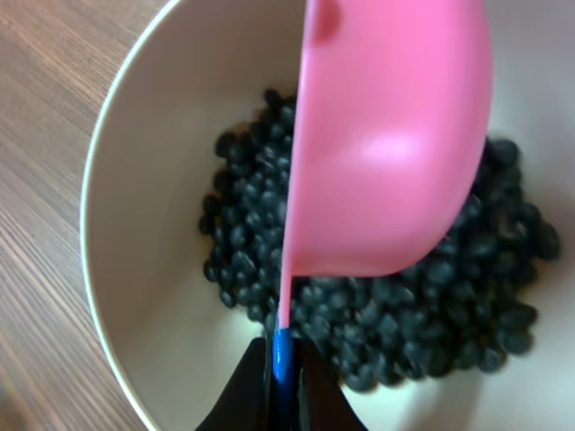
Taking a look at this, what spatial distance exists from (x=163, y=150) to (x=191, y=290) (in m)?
0.059

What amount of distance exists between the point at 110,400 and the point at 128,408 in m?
0.017

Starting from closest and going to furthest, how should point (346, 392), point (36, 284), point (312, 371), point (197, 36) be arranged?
point (312, 371) → point (197, 36) → point (346, 392) → point (36, 284)

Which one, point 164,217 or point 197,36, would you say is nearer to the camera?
point 197,36

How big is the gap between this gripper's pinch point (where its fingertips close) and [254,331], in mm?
75

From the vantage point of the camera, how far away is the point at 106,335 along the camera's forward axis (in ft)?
0.429

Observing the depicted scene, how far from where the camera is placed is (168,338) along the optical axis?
5.79 inches

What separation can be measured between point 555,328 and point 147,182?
14.7 cm

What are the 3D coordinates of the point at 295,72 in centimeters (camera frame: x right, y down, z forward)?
(0.3, -5.7, 15.4)

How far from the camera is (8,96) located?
1.014 feet

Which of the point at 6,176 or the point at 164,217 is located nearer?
the point at 164,217

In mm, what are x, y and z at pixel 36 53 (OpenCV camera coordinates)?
(-193, -125, 295)

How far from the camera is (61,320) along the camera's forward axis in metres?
0.292

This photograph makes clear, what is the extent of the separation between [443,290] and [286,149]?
0.257 ft

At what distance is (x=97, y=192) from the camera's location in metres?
0.134

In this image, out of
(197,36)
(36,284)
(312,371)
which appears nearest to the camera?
(312,371)

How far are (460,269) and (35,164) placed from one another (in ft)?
1.017

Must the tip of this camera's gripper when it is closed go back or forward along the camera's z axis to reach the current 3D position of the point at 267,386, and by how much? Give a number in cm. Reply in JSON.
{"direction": "back", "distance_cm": 2.4}

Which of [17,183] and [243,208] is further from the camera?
[17,183]

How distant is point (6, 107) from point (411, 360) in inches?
13.83

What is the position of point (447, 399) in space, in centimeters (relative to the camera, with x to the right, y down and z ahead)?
(5.6, 6.5, 13.7)

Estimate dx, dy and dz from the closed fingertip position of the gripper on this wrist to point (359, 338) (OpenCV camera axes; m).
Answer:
(0.028, 0.011, 0.049)

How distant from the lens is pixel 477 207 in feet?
0.422

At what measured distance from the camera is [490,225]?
12.8cm

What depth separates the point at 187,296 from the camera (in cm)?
16.1

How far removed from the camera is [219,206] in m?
0.169

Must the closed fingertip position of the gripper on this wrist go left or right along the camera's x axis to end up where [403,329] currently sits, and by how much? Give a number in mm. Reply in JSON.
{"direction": "right", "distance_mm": 42}
